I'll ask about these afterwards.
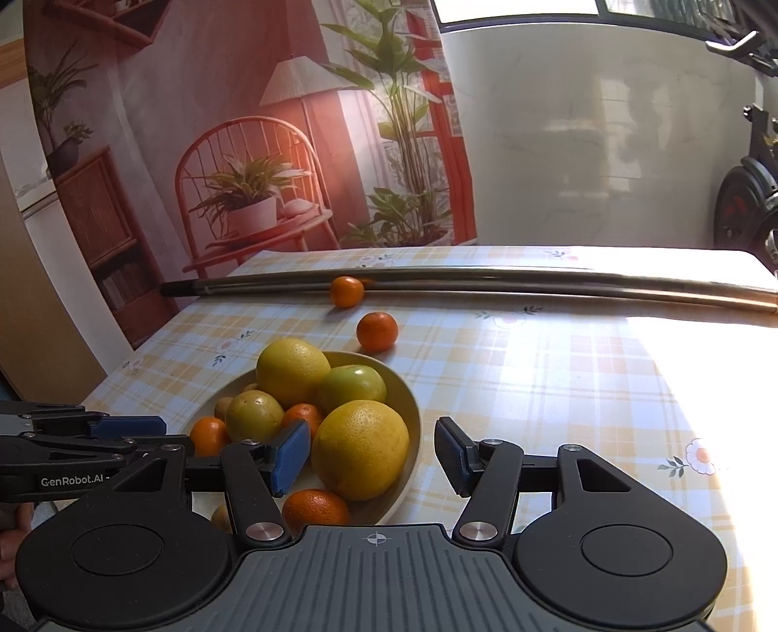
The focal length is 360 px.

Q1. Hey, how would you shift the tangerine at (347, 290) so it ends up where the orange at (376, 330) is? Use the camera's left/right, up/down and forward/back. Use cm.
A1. right: 3.3, then down: 4.6, then back: 8.1

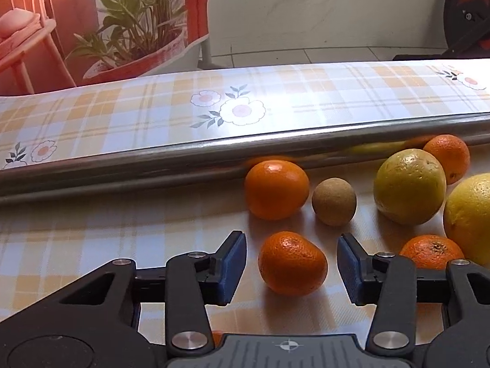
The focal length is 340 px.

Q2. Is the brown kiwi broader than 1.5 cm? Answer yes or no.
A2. yes

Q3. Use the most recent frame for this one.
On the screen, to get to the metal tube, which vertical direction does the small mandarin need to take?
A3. up

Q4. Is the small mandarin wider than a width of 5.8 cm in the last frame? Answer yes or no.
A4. no

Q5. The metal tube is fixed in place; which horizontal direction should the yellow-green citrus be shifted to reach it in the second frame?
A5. left

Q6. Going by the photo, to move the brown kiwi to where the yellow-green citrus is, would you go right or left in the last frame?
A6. right

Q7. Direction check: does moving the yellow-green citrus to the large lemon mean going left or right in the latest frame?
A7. right

